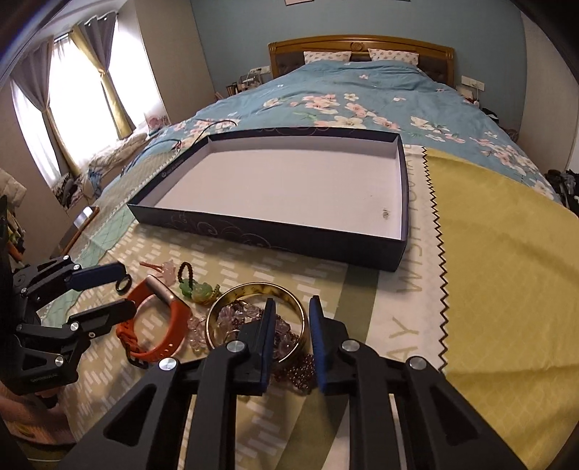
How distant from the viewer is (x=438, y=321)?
0.113 metres

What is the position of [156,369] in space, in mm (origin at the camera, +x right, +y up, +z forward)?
(-47, -42, 59)

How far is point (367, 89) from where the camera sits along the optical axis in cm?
84.1

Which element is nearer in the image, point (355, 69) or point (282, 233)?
point (282, 233)

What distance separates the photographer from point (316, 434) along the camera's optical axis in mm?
86

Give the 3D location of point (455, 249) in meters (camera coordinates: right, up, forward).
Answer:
(0.133, 0.001, 0.144)

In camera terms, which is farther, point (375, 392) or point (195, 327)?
point (195, 327)

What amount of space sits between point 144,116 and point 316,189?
2.858 metres

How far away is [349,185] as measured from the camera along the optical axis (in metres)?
0.212

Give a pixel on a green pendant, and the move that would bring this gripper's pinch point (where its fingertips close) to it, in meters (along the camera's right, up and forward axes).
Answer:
(197, 291), offset (-0.067, 0.007, 0.018)

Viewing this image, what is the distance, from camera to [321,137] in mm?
264

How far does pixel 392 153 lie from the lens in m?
0.237

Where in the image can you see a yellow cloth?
[489,253]

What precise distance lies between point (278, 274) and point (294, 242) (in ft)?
0.084

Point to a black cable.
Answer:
(203,131)

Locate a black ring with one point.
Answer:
[123,283]

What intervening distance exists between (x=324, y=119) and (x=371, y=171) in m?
0.367

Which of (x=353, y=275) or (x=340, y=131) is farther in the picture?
(x=340, y=131)

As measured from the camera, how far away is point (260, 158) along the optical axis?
0.281m

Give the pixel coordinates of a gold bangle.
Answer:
(253, 289)

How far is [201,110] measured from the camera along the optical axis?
1.072 metres

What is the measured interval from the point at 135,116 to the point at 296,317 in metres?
2.824
